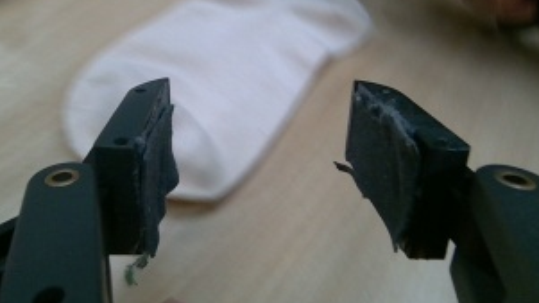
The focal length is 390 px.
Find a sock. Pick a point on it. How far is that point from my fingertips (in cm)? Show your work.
Where the fingertips would meet: at (255, 130), depth ≈ 11.4 cm
Sock: at (228, 58), depth ≈ 19.3 cm
Forward = object depth - fingertip depth = 19.3 - 11.4 = 7.9 cm
Right of the fingertips ≈ -0.7 cm
Down from the fingertips ≈ -3.0 cm
Distance = √(forward² + right² + down²) = √(7.9² + (-0.7)² + (-3.0)²) = 8.5 cm
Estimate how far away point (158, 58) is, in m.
0.185
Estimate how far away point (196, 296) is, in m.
0.127
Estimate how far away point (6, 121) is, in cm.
14.9
